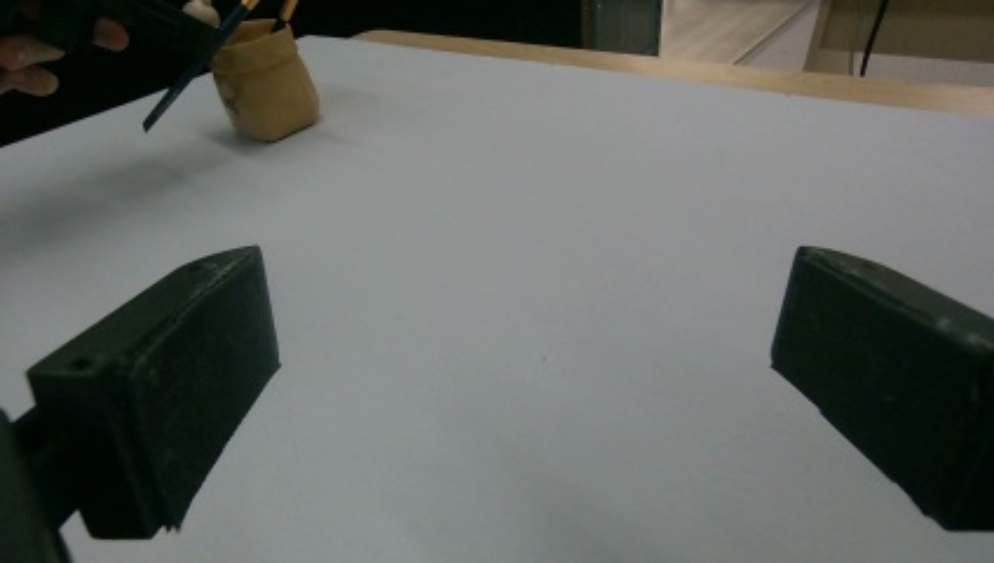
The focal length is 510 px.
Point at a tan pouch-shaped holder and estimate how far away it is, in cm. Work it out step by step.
Pixel: (263, 83)
Endpoints: (221, 98), (302, 63)
Span in pixels = sqrt((302 - 221)^2 + (98 - 63)^2) = 88 px
Actual span: about 7.2 cm
Depth = focal length * actual span / span in pixels = 510 * 7.2 / 88 = 41.7 cm
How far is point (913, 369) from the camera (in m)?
0.066
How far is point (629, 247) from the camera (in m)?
0.250
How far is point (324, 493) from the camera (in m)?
0.174
